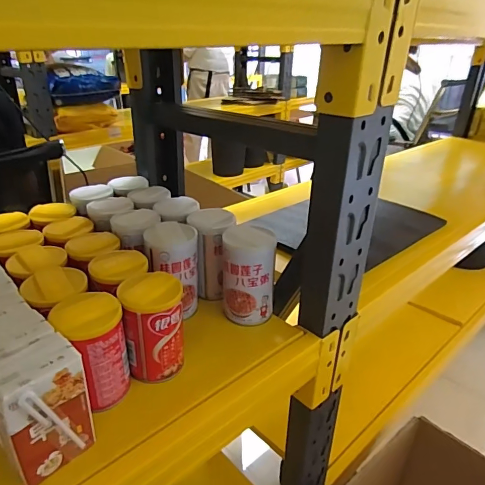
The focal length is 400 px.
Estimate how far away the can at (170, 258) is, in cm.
52.0
